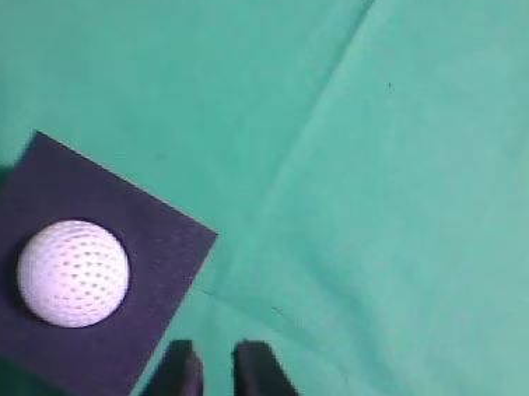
Q: how wide would u say the ball is
A: 0.042 meters
Q: Tell me how far into the scene the ball sits, measured from the camera.
A: 0.253 meters
